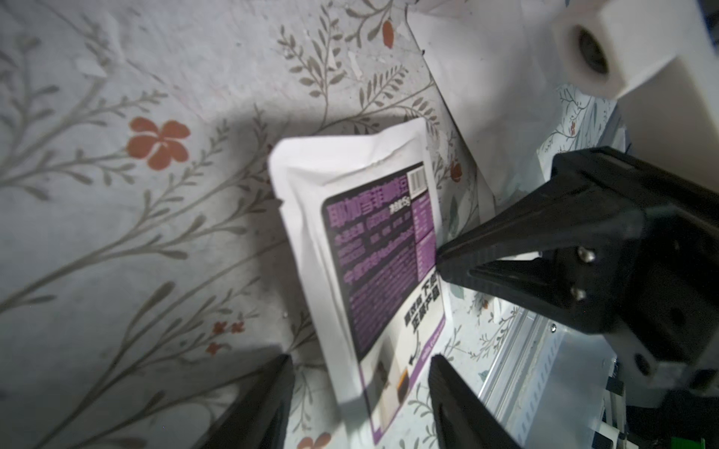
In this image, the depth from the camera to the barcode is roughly 122 mm.
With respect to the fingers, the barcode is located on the right.
